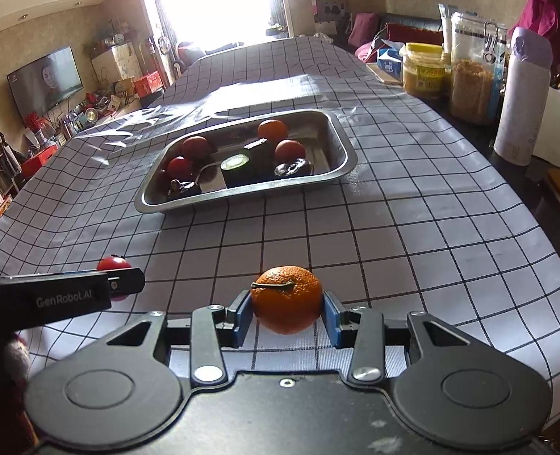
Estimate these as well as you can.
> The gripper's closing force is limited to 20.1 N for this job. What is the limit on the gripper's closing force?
20.1 N
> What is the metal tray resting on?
The metal tray is resting on a table covered with a white cloth with a dark grid pattern.
> At what distance from the camera does the spot at (276, 203) appear? Tell me briefly.
Somewhere near 28.2 centimeters.
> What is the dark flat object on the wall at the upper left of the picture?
It is a flat-screen television.
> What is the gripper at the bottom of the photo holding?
An orange fruit.
